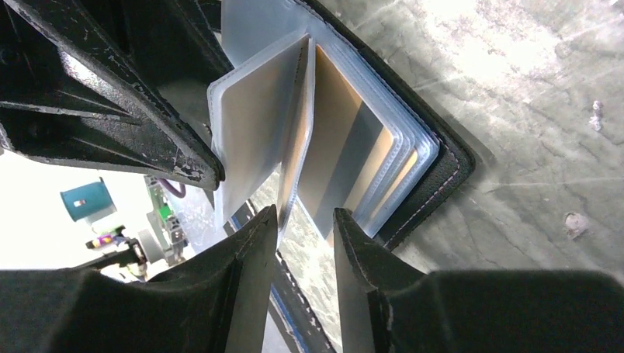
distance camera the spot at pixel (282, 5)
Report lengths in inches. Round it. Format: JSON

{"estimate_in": 6}

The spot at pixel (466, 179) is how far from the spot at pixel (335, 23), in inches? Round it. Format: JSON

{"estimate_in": 3}

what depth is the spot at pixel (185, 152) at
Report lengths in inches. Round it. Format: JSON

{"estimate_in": 5}

